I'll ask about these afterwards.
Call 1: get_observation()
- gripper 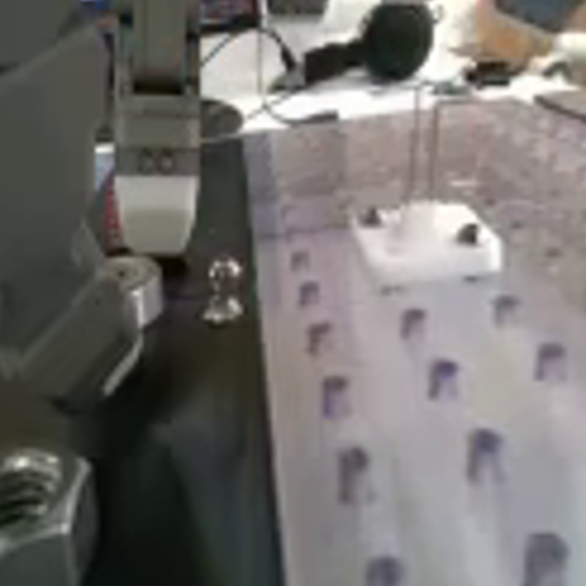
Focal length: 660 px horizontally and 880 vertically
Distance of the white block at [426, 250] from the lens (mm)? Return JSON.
{"result_mm": 193}

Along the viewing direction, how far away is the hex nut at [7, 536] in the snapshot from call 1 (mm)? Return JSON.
{"result_mm": 74}

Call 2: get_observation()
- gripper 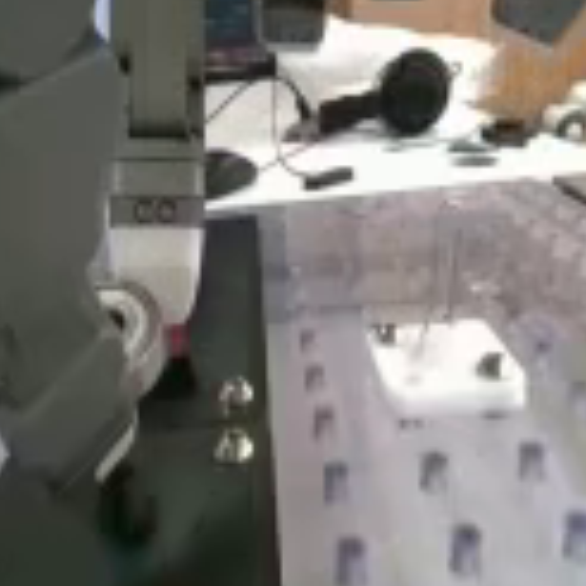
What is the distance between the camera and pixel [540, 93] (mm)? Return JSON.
{"result_mm": 2544}

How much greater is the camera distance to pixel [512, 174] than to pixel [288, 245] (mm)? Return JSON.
{"result_mm": 400}

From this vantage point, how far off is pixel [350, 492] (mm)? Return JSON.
{"result_mm": 160}

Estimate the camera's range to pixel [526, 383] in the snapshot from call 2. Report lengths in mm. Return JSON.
{"result_mm": 198}

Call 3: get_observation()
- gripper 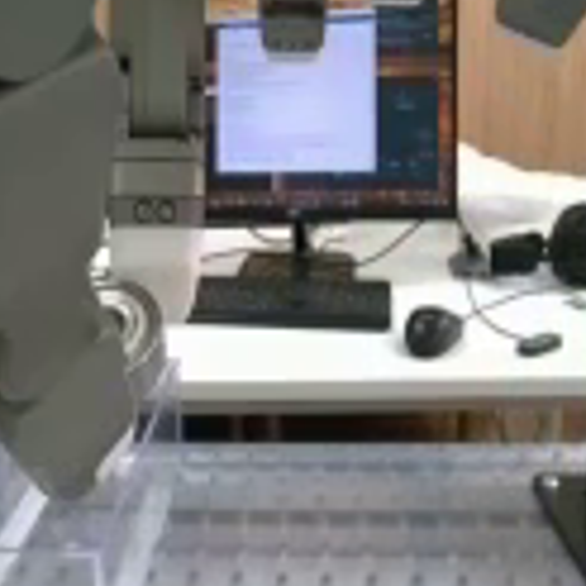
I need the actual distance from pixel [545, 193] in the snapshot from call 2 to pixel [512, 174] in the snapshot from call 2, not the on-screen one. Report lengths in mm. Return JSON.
{"result_mm": 363}

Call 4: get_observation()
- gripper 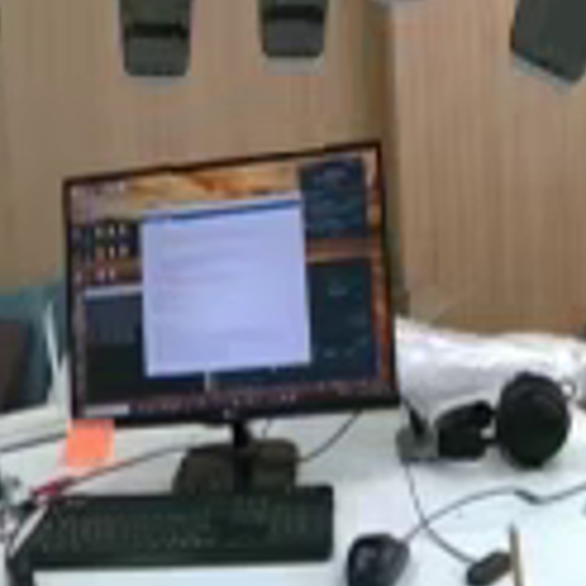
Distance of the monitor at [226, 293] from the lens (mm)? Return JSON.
{"result_mm": 1053}

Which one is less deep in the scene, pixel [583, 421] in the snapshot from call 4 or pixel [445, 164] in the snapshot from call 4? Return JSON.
{"result": "pixel [583, 421] in the snapshot from call 4"}

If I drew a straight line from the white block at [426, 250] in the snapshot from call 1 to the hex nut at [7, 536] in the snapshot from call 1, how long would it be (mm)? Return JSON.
{"result_mm": 142}

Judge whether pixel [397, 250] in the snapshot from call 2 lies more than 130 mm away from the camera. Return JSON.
{"result": true}

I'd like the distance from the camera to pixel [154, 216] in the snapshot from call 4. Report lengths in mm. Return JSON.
{"result_mm": 1062}

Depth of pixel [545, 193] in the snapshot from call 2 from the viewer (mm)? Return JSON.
{"result_mm": 385}

